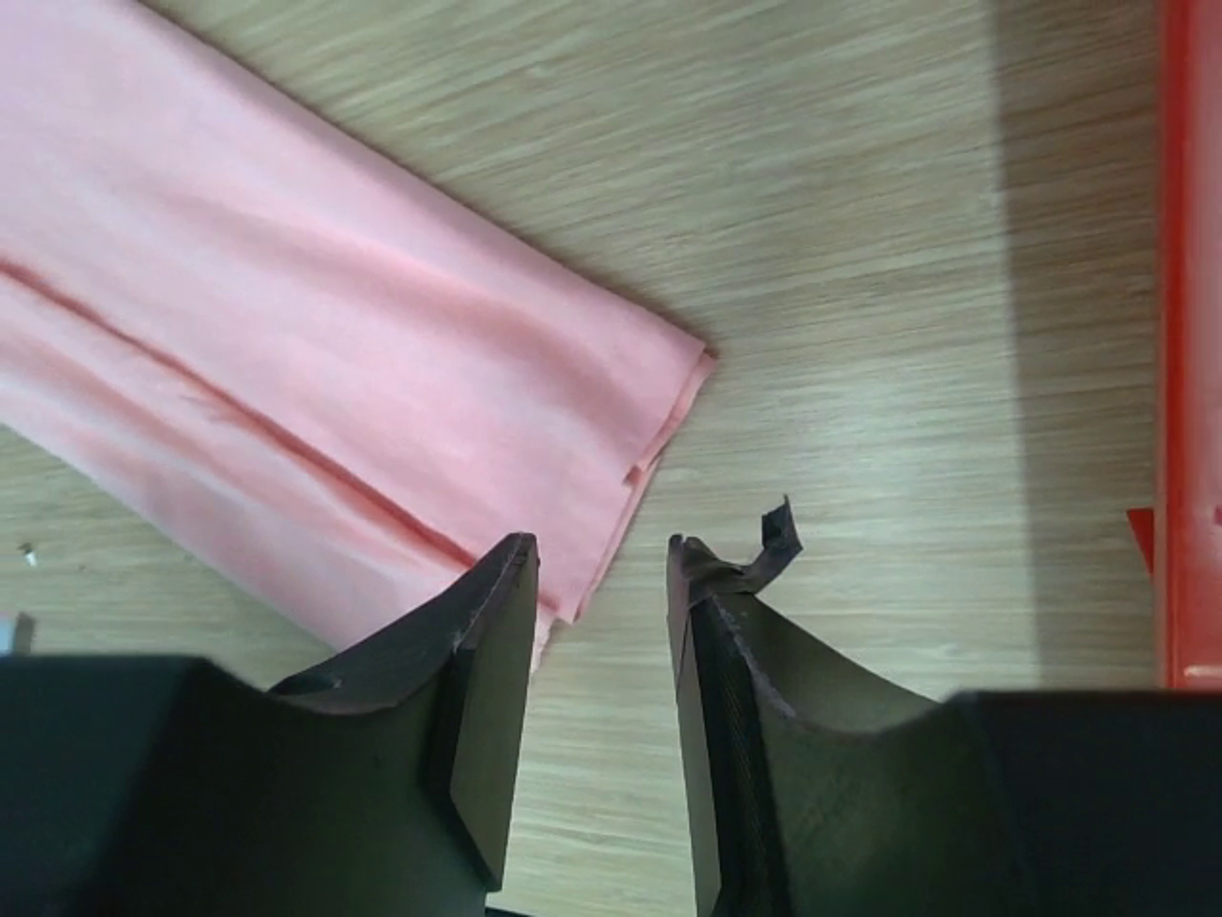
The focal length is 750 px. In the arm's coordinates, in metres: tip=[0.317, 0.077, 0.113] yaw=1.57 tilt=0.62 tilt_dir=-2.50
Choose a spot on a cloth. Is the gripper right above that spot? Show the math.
Cloth: pixel (329, 377)
Going straight down, the gripper lands at: (728, 405)
Offset right in the picture ≈ -0.155 m
Offset up in the picture ≈ -0.008 m, ignoring height (the point only appears above the landing spot because of the viewpoint)
Picture right, in the arm's axes = (cos(yaw), sin(yaw)) = (cos(1.57), sin(1.57)) = (0.001, 1.000)
Picture up, in the arm's axes = (-sin(yaw), cos(yaw)) = (-1.000, 0.001)
Move = offset right · picture right + offset up · picture up = -0.155 · (0.001, 1.000) + (-0.008) · (-1.000, 0.001) = (0.008, -0.155) m
Goal = tip + move = (0.317, 0.077) + (0.008, -0.155) = (0.325, -0.078) m
Distance to move = √(0.008² + (-0.155)²) = 0.155 m
Lined up (within 0.02 m)? 0.155 ≥ 0.02, so no
